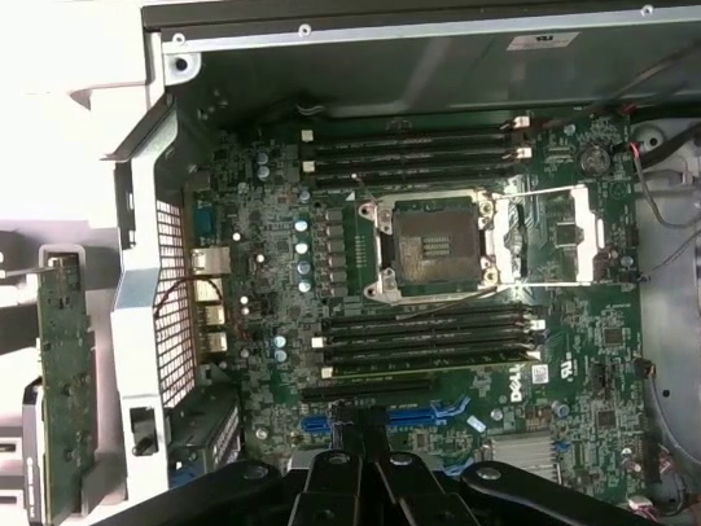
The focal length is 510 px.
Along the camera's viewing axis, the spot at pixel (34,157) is 356mm out.
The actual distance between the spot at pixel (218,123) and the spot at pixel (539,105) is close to 217mm.
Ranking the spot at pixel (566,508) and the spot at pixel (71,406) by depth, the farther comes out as the spot at pixel (71,406).
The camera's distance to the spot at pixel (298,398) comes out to 350mm.
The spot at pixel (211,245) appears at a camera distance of 340mm.
